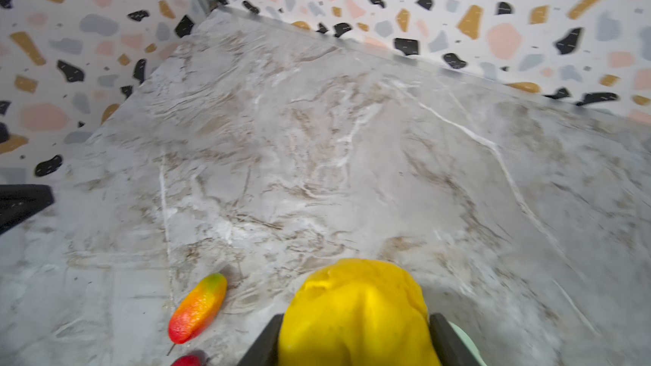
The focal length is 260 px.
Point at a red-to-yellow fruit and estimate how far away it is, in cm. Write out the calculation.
Location: (195, 312)
Edge pixels: (184, 298), (212, 320)
Size in pixels = sqrt((212 - 184)^2 + (320 - 298)^2) = 36 px
Actual size: about 4.3 cm
Distance from the camera = focal length * actual size / size in pixels = 260 * 4.3 / 36 = 31.1 cm
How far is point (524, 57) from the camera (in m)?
0.44
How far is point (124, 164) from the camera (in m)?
0.45
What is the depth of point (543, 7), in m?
0.38
